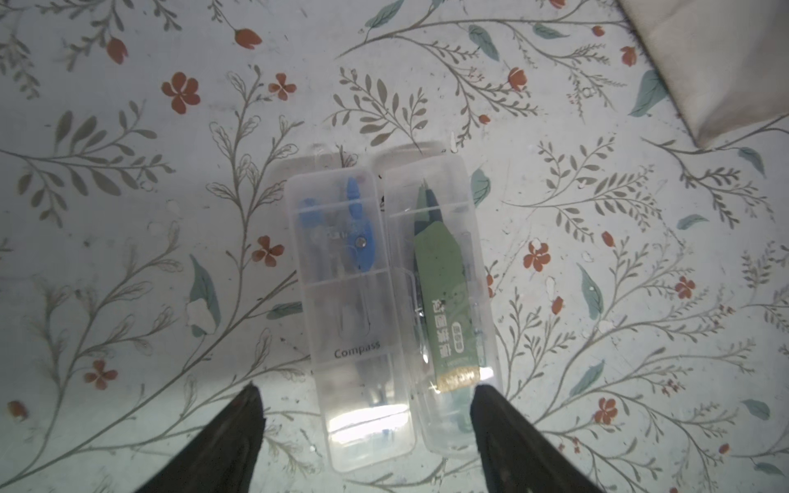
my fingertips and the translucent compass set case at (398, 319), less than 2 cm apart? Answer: no
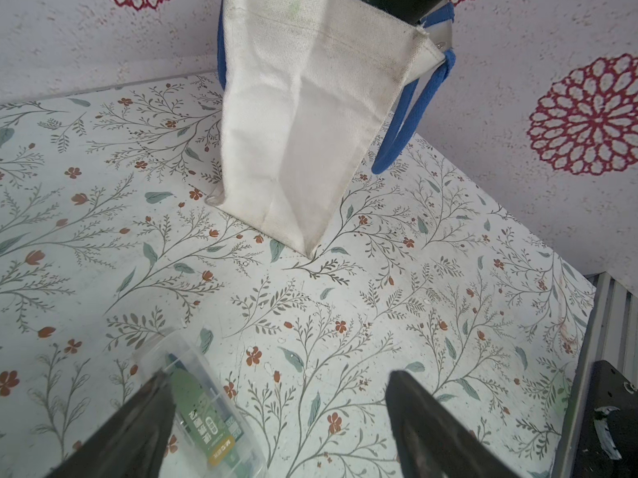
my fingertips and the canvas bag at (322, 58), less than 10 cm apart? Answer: no
